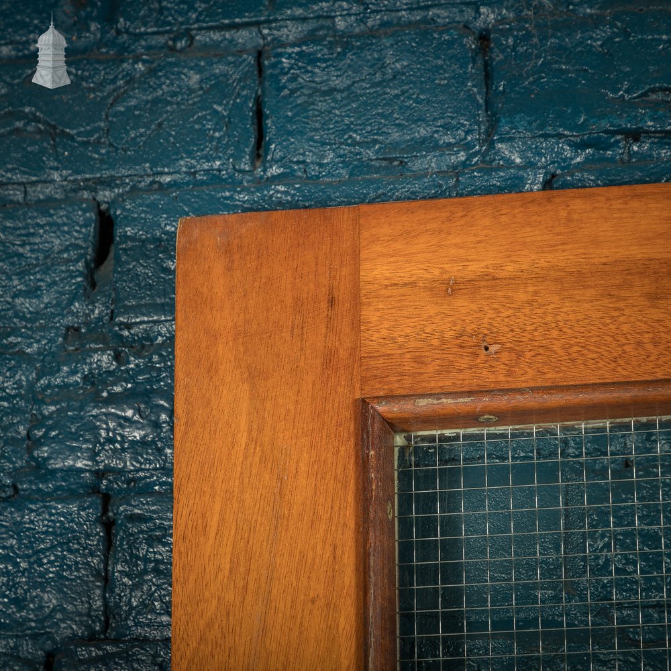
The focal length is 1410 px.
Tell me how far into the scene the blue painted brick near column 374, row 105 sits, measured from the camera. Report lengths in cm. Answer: Roughly 70.9 centimetres from the viewpoint.
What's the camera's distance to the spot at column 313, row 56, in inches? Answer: Roughly 28.3 inches from the viewpoint.
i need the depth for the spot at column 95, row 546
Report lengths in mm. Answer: The camera is 678 millimetres from the spot at column 95, row 546.
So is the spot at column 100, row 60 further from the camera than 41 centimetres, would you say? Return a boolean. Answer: True
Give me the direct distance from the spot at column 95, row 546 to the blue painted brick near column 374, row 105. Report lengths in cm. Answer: About 25.7 centimetres, straight-line.
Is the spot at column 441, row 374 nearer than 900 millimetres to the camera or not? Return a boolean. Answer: True
